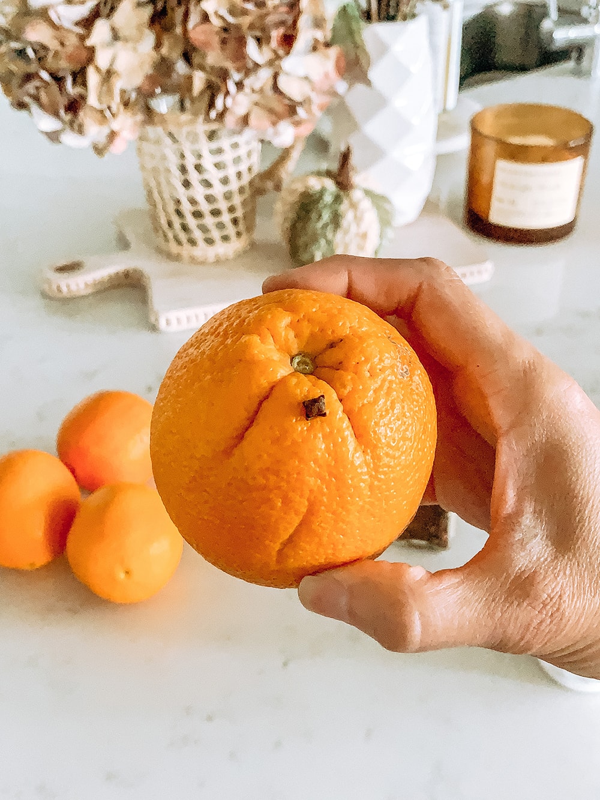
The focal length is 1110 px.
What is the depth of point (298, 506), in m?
0.545
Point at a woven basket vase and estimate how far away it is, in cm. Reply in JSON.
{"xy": [199, 188], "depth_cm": 85.6}
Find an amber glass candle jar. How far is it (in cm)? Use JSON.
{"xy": [525, 172], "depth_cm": 88.3}
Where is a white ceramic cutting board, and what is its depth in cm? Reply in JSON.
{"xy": [234, 276], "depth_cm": 88.2}
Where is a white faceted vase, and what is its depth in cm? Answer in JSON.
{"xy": [392, 117], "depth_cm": 90.4}
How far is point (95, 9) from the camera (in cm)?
75.2
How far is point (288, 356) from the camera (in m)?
0.562
